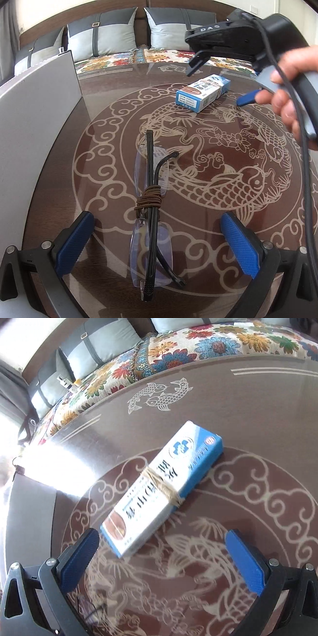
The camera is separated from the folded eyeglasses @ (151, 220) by 4 in.
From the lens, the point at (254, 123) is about 8 in away.
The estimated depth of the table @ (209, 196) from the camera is 5 in.
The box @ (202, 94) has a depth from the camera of 8 in.
